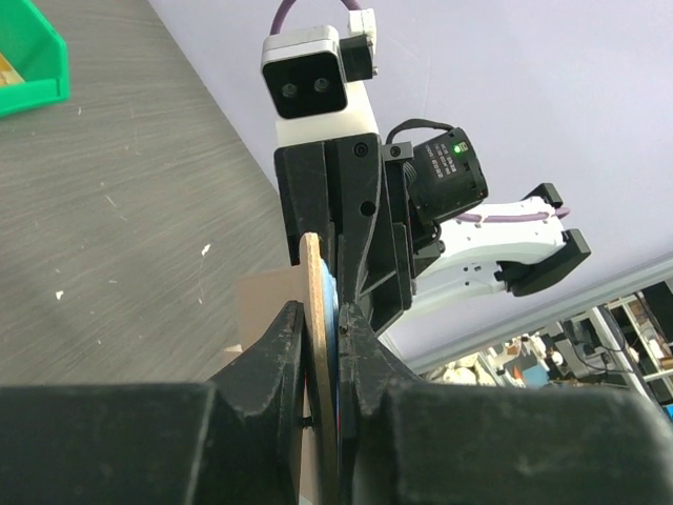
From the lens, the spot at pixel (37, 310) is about 42.9 cm away.
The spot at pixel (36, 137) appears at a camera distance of 51.7 cm.
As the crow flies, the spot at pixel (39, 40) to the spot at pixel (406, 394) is 64.3 cm.
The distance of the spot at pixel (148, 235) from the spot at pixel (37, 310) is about 18.4 cm.
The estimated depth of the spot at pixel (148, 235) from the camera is 58.9 cm.
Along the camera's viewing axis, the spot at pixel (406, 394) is 3.9 cm out.
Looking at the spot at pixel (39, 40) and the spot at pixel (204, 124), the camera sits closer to the spot at pixel (39, 40).
